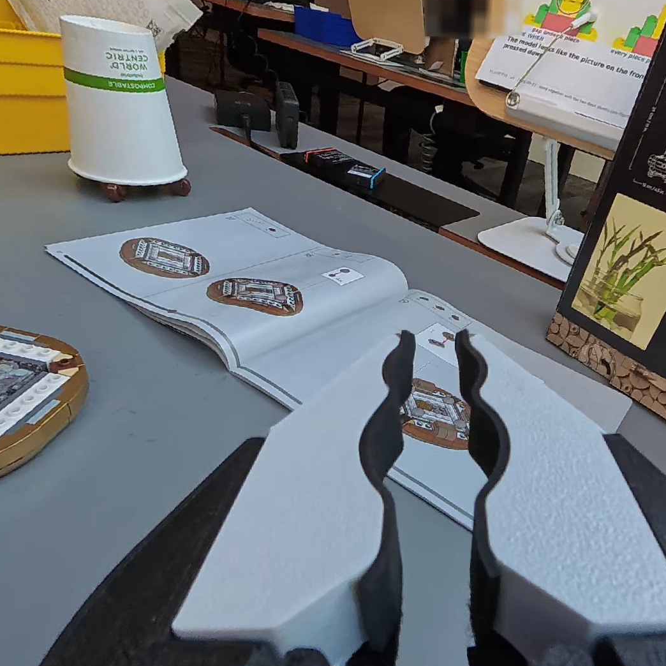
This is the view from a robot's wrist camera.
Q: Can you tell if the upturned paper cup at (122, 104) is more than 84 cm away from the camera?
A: no
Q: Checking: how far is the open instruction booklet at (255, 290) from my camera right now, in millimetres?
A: 369 mm
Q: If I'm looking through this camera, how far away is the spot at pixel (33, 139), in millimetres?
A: 571 mm
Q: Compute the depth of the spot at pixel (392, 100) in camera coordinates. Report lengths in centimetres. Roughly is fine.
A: 209 cm
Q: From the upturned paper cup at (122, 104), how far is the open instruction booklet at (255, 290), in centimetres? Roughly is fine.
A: 21 cm
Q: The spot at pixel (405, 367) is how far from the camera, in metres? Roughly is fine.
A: 0.13 m
